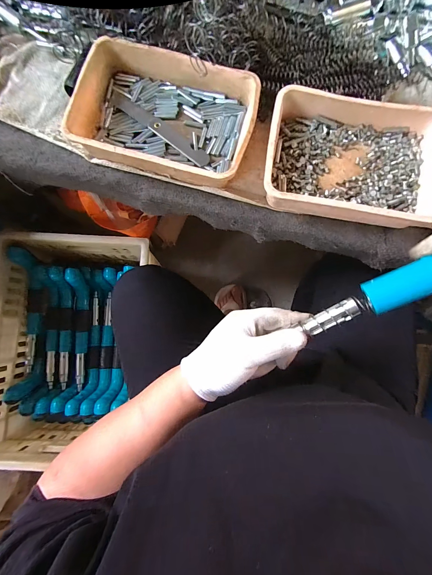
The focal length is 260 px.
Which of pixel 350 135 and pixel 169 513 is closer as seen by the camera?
pixel 169 513

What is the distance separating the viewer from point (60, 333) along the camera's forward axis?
28.45 inches

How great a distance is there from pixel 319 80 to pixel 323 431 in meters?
0.380

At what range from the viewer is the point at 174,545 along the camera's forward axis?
16.0 centimetres

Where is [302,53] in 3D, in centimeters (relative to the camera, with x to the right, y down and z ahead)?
(10.7, -28.9, 32.2)

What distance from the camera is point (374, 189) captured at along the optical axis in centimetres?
31.4

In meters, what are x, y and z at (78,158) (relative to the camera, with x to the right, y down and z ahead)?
(-0.174, -0.163, 0.329)

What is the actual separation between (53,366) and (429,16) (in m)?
1.001

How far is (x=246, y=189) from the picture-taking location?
32.5 cm

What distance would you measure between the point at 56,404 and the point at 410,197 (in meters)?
0.829

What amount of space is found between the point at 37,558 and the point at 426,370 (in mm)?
776

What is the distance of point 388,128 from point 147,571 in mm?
480

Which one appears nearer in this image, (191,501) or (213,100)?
(191,501)

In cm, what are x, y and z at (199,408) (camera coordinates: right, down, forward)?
(-1.7, 12.6, 27.1)

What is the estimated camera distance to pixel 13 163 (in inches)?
13.27

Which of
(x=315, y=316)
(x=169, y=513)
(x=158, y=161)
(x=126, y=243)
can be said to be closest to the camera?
(x=169, y=513)

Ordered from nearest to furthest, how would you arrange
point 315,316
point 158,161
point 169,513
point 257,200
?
point 169,513, point 315,316, point 158,161, point 257,200

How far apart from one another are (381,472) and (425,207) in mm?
280

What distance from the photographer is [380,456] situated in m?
0.190

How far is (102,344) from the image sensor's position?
75.8 cm

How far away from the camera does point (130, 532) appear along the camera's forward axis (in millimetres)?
167

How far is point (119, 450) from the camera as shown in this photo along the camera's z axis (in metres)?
0.255

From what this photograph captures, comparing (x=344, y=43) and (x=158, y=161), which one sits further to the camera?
(x=344, y=43)
